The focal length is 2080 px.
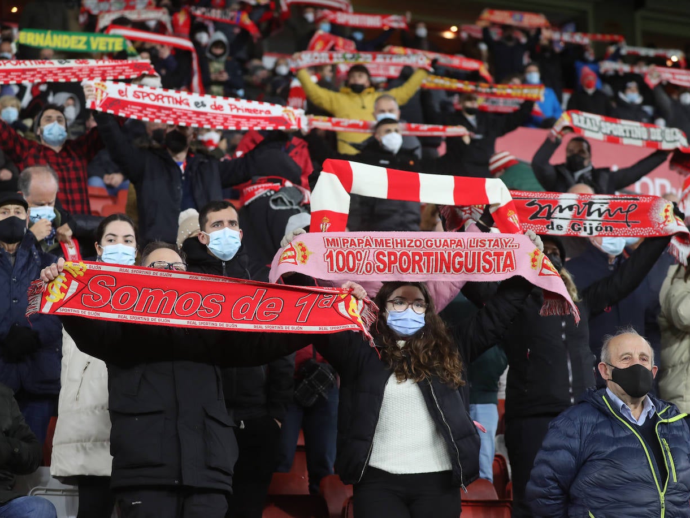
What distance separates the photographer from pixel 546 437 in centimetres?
935

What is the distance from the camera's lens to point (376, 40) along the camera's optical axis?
3033 cm

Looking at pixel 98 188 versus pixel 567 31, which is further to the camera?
pixel 567 31

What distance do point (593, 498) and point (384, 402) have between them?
1.09m

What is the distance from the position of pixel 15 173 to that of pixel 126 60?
7.03 feet

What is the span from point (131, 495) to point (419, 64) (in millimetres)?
13910

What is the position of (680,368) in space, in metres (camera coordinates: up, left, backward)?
(-0.66, -2.03, -12.61)

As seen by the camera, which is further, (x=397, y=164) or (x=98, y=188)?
(x=98, y=188)

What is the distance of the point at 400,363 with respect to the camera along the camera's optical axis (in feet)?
31.5

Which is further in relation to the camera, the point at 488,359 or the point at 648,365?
the point at 488,359

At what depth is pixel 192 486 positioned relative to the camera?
8327 millimetres

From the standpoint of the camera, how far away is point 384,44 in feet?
99.5

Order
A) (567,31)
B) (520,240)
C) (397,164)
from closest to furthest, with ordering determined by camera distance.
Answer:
1. (520,240)
2. (397,164)
3. (567,31)

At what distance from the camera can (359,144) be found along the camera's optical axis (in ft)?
62.1

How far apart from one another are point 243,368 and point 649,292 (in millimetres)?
4073

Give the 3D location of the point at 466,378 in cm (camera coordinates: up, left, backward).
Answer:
(-57, -58, -994)

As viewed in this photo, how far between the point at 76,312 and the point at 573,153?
35.5 feet

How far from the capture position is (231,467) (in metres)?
8.66

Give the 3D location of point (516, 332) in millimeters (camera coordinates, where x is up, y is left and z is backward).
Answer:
(-403, -936, -11361)

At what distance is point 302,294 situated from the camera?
9.35m

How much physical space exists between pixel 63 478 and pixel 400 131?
759 centimetres

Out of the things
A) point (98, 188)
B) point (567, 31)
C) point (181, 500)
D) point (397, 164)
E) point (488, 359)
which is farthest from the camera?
point (567, 31)

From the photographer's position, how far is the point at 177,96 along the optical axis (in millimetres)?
15201
